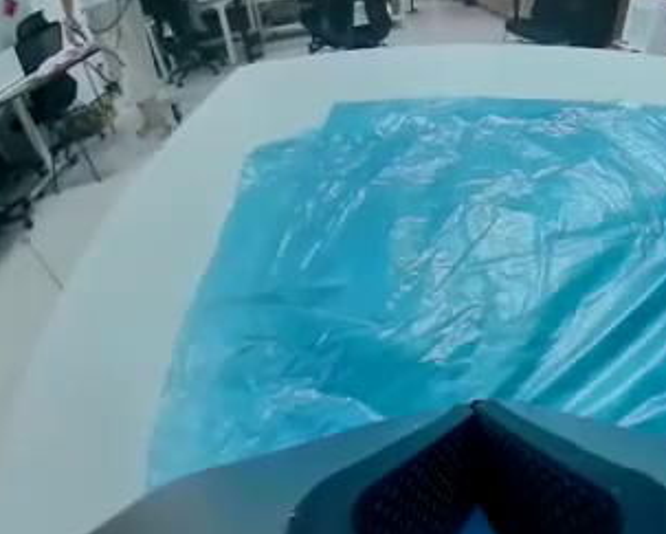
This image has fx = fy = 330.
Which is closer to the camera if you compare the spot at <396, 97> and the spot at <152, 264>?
the spot at <152, 264>
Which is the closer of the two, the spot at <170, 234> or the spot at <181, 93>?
the spot at <170, 234>
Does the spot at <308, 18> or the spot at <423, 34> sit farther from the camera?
the spot at <423, 34>
